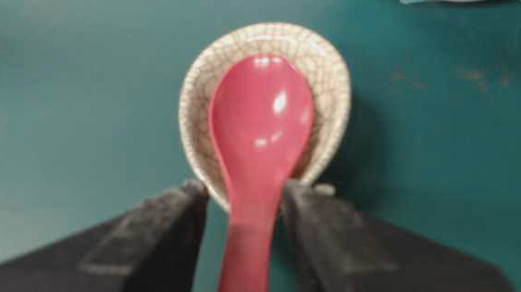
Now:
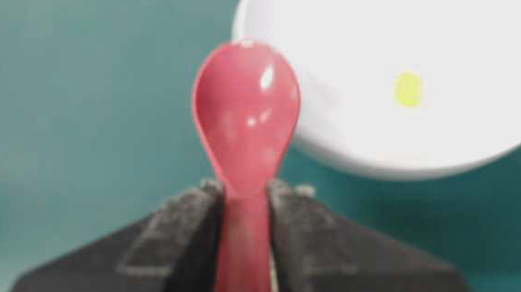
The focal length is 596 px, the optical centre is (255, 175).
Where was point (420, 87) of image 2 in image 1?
out of view
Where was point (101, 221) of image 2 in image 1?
[149, 57]
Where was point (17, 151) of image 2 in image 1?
[63, 0]
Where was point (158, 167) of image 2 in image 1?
[212, 10]
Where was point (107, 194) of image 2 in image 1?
[157, 33]
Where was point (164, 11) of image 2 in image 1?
out of view
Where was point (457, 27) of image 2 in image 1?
out of view
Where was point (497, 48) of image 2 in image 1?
out of view
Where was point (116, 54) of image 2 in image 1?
out of view
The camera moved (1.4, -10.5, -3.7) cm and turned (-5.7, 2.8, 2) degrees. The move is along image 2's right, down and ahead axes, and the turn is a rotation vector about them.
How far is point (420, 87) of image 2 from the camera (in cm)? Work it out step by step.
Same point in image 1: out of view, so can't triangulate
Estimated depth ≈ 30.7 cm
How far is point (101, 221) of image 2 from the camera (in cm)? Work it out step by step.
Same point in image 1: (149, 57)
Lens distortion: small
Corrected for the turn = (149, 57) rotated by (5.7, -2.8, -2) degrees = (110, -3)
Disparity in y = -3 - 221 = -224 px
Pixels from centre = -3 - 175 = -178 px
Depth = (focal length * move down - pixels from centre * move ahead) / disparity = (596 * (-10.5) - (-178) * (-3.7)) / (-224) = (-6258 - 658.6) / (-224) = -6916.6 / (-224) = 30.9 cm
